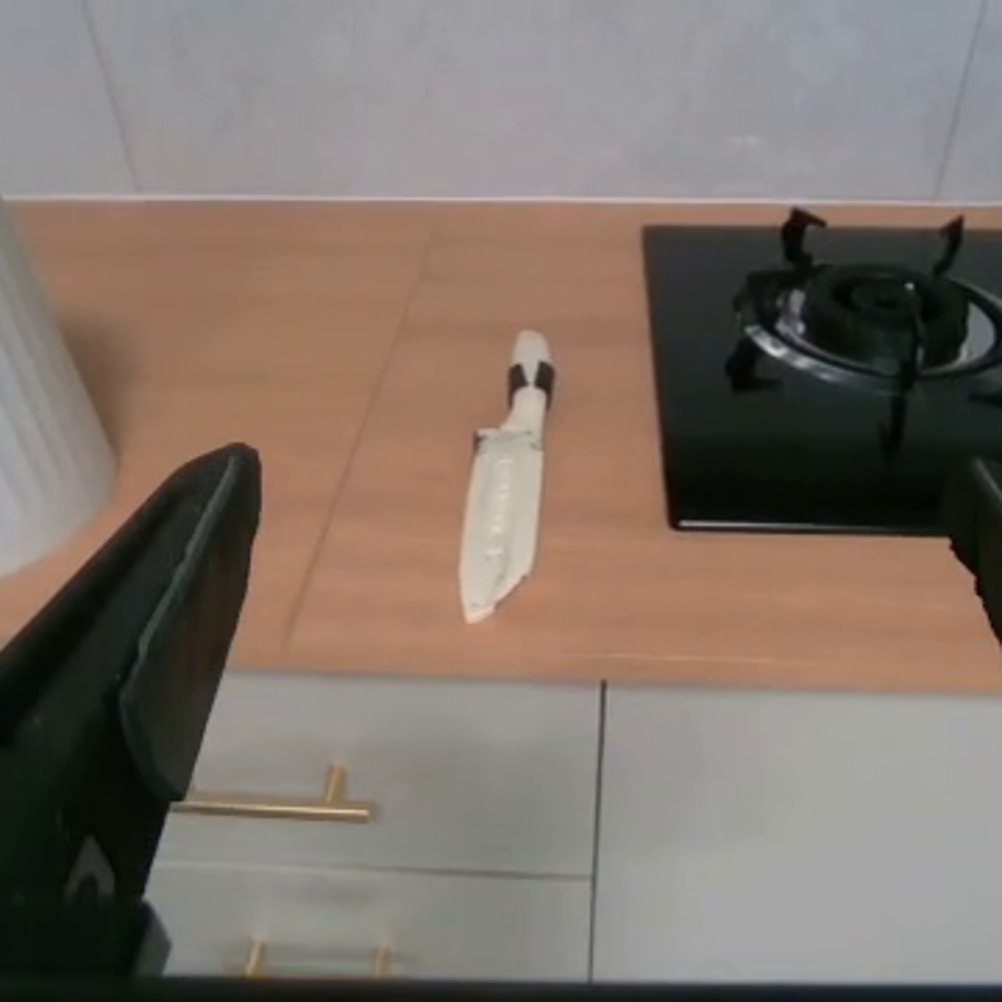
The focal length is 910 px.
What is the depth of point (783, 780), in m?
0.465
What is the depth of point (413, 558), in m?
0.450
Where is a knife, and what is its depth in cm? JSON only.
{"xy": [499, 544], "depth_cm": 45.3}
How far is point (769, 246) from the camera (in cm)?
71.1
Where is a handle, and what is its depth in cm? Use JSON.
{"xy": [288, 808], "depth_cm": 49.5}
